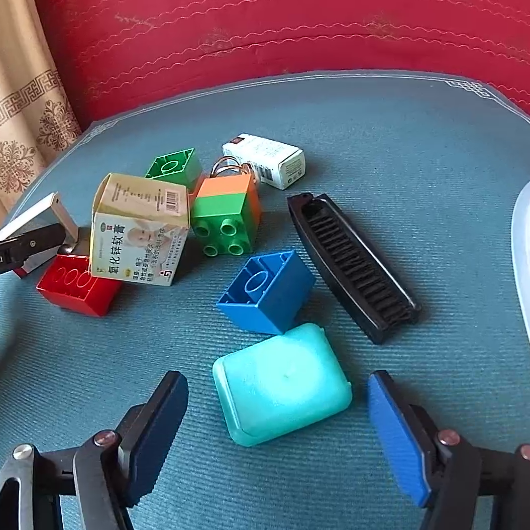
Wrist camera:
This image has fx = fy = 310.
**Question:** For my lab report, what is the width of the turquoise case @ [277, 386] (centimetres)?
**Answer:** 4.7 cm, roughly.

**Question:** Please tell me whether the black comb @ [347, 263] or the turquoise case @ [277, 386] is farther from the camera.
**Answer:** It would be the black comb.

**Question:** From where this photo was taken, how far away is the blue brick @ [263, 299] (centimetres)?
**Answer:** It's about 11.7 cm away.

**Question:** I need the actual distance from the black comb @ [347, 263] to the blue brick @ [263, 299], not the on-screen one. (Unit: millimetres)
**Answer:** Just about 52 mm.

